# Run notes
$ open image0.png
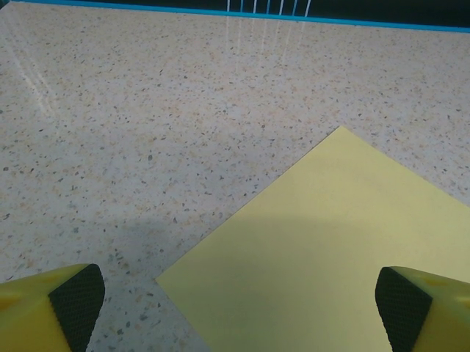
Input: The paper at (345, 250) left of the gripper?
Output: No
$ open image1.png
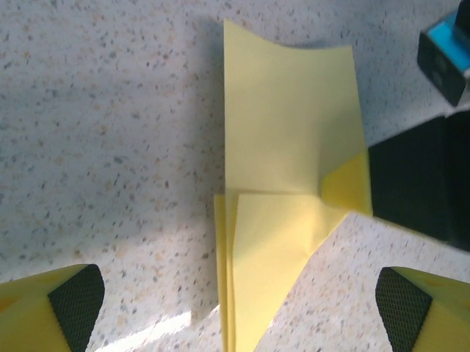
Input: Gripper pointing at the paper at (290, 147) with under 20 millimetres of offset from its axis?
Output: No
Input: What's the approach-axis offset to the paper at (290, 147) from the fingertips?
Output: 106 millimetres
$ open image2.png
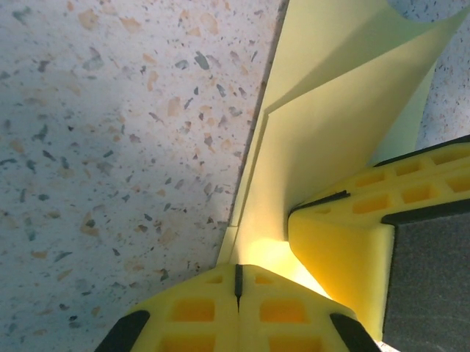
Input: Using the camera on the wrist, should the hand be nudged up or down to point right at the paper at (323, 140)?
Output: Up
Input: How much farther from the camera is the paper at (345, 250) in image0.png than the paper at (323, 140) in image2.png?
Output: 72 millimetres
